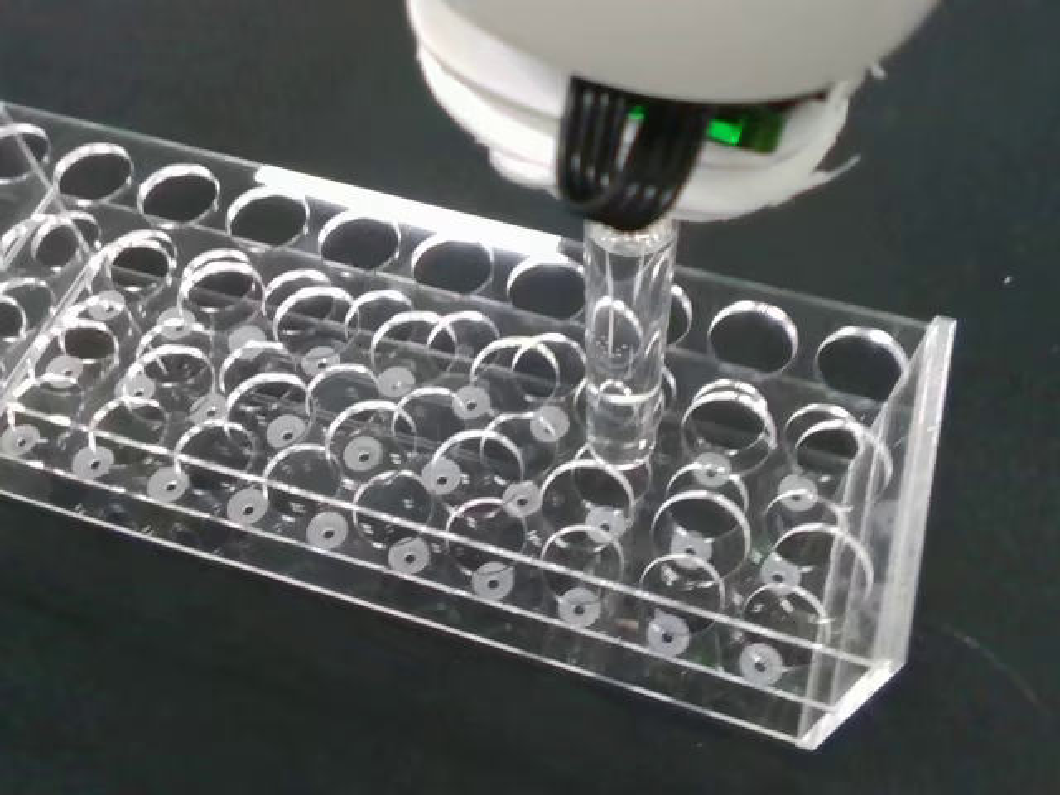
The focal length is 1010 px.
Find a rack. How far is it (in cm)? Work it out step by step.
Position in the image: (497, 496)
Edge pixels: (381, 608), (502, 224)
Size in the image = √((502 - 381)² + (608 - 224)²) = 403 px
Physical size ≈ 10.5 cm
Depth = focal length × physical size / size in the image = 1010 × 10.5 / 403 = 26.3 cm
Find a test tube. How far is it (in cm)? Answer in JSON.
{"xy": [626, 363], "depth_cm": 19.8}
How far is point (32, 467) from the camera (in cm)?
28.5
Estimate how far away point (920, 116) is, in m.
0.355
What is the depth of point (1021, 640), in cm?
26.1
